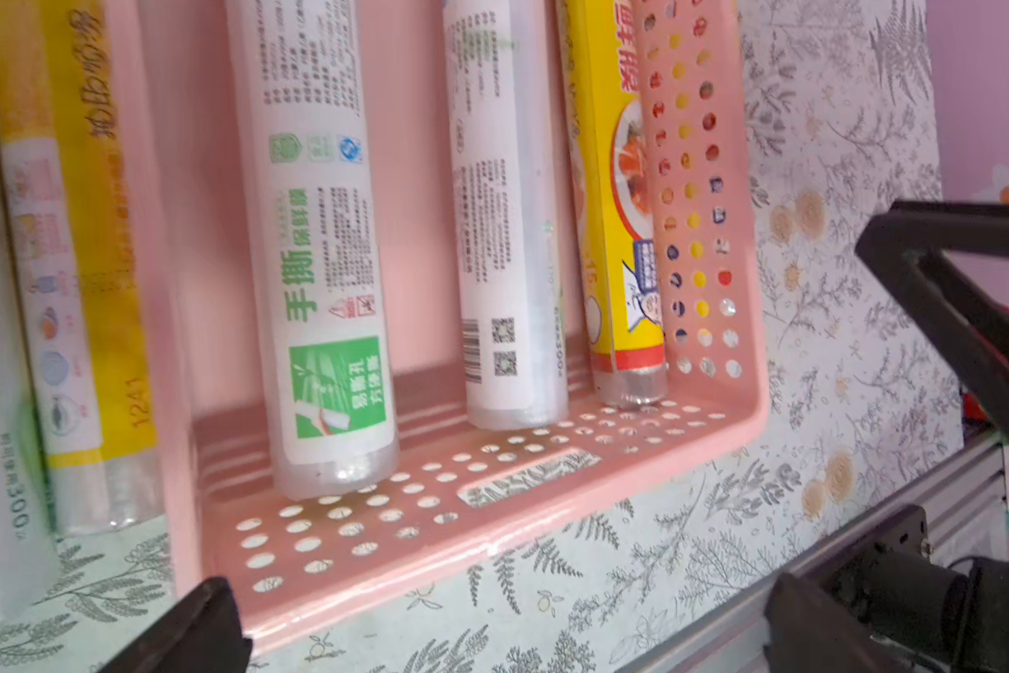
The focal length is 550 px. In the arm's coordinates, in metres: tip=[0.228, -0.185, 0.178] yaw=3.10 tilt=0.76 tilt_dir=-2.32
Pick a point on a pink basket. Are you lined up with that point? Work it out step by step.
Pink basket: at (479, 489)
Going straight down, the gripper lands at: (336, 455)
Error right in the picture ≈ 0.053 m
Error up in the picture ≈ -0.017 m
Picture right, in the arm's axes = (cos(yaw), sin(yaw)) = (cos(3.10), sin(3.10)) = (-0.999, 0.042)
Picture up, in the arm's axes = (-sin(yaw), cos(yaw)) = (-0.042, -0.999)
Move = error right · picture right + error up · picture up = 0.053 · (-0.999, 0.042) + (-0.017) · (-0.042, -0.999) = (-0.052, 0.019) m
New position = tip + move = (0.228, -0.185) + (-0.052, 0.019) = (0.176, -0.166) m
Distance to move = √((-0.052)² + 0.019²) = 0.055 m
Lined up (within 0.02 m)? 0.055 ≥ 0.02, so no
